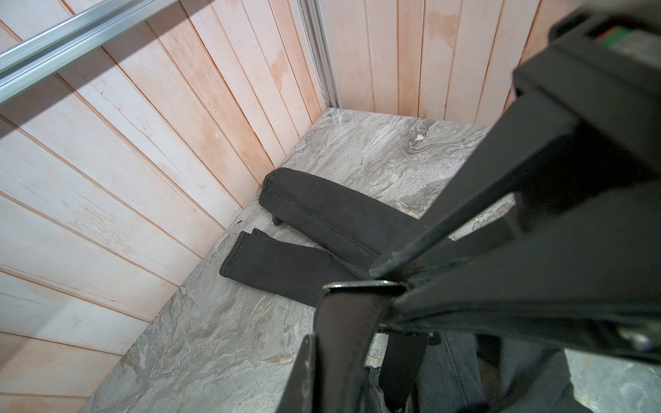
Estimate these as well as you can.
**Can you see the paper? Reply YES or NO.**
NO

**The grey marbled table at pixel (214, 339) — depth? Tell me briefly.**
The camera is 405 millimetres from the grey marbled table at pixel (214, 339).

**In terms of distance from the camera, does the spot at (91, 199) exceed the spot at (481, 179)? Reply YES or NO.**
YES

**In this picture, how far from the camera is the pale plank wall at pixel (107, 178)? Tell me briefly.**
Maybe 351 millimetres.

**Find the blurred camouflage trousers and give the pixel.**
I can't find the blurred camouflage trousers in this picture.

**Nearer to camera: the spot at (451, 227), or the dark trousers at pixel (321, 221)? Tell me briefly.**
Going with the spot at (451, 227).

